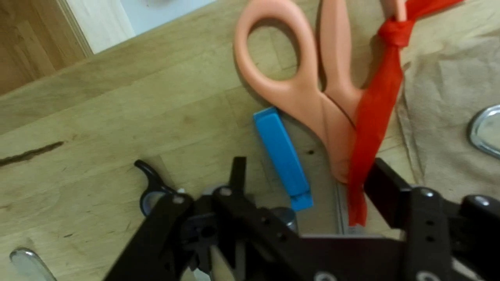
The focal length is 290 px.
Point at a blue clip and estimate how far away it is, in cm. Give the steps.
Pixel: (282, 152)
Edges: (263, 110), (306, 208)
Size in the image = √((306 − 263)² + (208 − 110)²) = 107 px
Actual size ≈ 6.5 cm
Depth = focal length × actual size / size in the image = 290 × 6.5 / 107 = 17.6 cm
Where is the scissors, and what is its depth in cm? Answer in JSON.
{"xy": [323, 109], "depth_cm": 15.4}
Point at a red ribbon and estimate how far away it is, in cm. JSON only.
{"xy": [377, 102], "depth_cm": 14.5}
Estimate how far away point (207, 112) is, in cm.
17.0
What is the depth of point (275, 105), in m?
0.16
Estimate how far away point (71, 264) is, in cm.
22.6
